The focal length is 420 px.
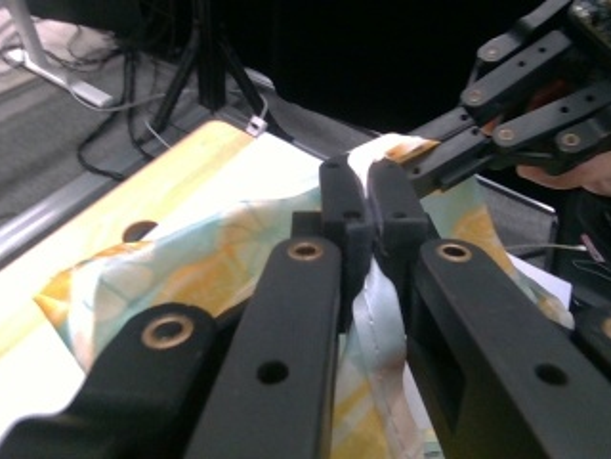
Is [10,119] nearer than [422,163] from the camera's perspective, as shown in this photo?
No

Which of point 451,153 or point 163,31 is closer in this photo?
point 451,153

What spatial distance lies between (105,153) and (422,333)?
160.2cm

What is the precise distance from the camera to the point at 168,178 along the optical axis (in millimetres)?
597

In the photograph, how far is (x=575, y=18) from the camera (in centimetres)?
17.4

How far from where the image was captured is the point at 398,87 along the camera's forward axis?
1392mm

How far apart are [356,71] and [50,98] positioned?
116.0 centimetres

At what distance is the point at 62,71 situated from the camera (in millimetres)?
1683

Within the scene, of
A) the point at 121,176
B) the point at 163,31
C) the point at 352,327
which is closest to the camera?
the point at 352,327

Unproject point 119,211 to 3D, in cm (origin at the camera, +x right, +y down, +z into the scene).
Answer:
(-23.9, -2.3, 54.8)

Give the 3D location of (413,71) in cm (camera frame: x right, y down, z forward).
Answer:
(35.5, -51.7, 133.8)

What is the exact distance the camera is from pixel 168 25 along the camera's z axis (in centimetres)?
183.2

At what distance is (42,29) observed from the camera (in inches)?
74.53

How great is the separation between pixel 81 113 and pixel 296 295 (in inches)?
70.88

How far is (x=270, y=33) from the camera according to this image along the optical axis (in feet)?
5.055

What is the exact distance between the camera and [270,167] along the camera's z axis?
0.615 meters

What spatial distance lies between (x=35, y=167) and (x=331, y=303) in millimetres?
1610

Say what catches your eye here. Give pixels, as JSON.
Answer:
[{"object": "cloth", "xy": [210, 259]}]
